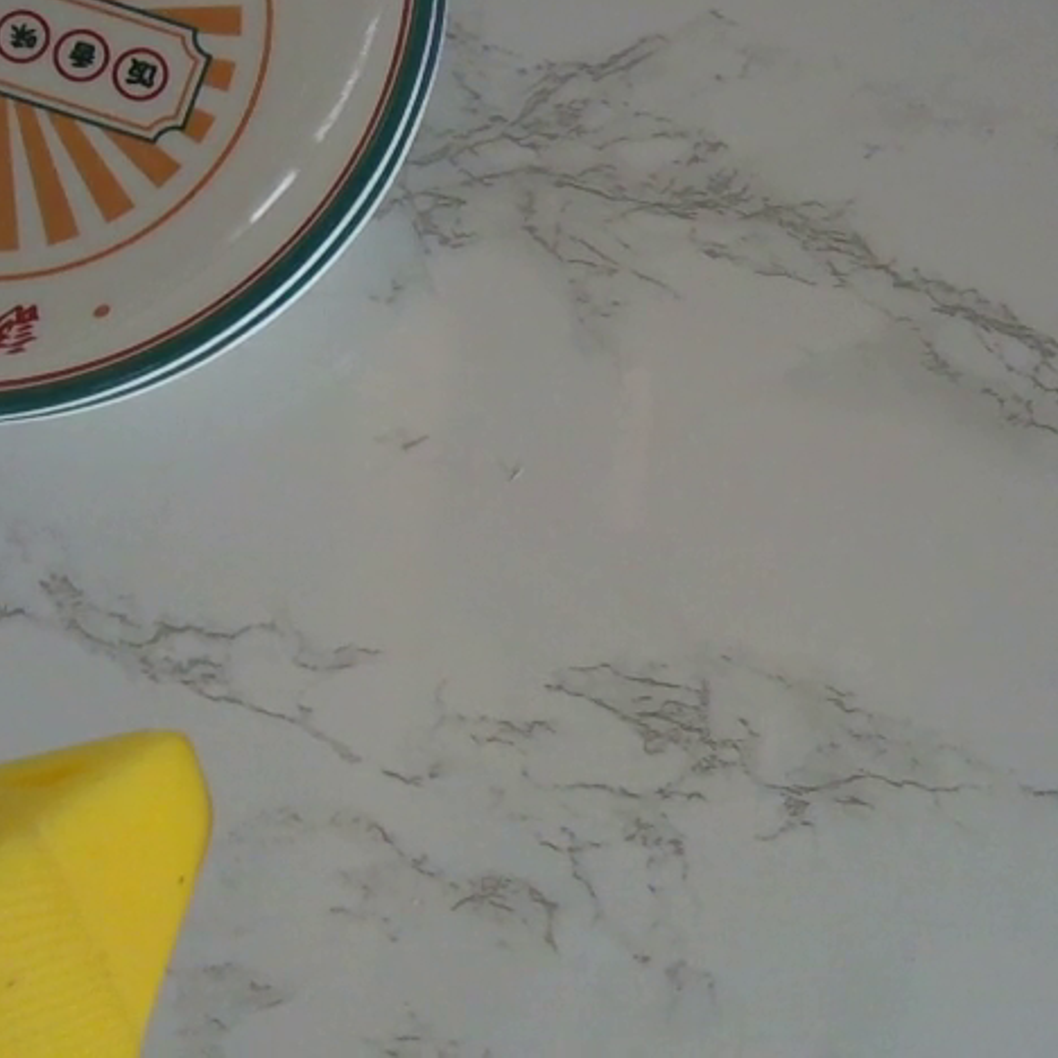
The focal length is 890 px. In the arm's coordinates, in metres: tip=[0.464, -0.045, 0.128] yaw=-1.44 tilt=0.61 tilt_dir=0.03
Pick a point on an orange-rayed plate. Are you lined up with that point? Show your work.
Orange-rayed plate: at (127, 157)
Going straight down, the gripper lands at: (622, 683)
Error right in the image ~ -0.114 m
Error up in the image ~ 0.119 m
Image right, in the arm's axes = (cos(yaw), sin(yaw)) = (cos(-1.44), sin(-1.44)) = (0.130, -0.991)
Image up, in the arm's axes = (-sin(yaw), cos(yaw)) = (0.991, 0.130)
Move = error right * image right + error up * image up = -0.114 * (0.130, -0.991) + 0.119 * (0.991, 0.130) = (0.103, 0.128) m
Target = tip + move = (0.464, -0.045) + (0.103, 0.128) = (0.567, 0.083) m
Distance to move = sqrt(0.103**2 + 0.128**2) = 0.164 m
Lined up (within 0.02 m)? 0.164 >= 0.02, so no
